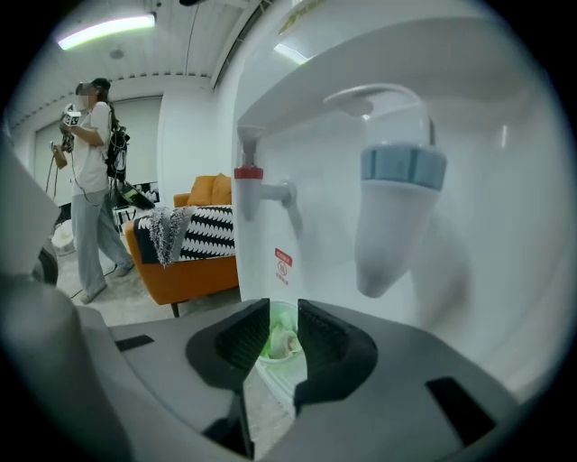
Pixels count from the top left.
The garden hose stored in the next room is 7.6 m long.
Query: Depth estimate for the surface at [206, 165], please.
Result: 221.4 cm or so.
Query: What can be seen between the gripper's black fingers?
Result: Something pale with a green edge
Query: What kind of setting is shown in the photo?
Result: It is an indoor room with white walls, an orange sofa and a glossy white surface with taps or similar fittings on it.
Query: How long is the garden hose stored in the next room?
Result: 7.6 m
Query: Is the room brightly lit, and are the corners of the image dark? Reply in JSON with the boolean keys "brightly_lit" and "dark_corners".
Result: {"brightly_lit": true, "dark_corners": true}
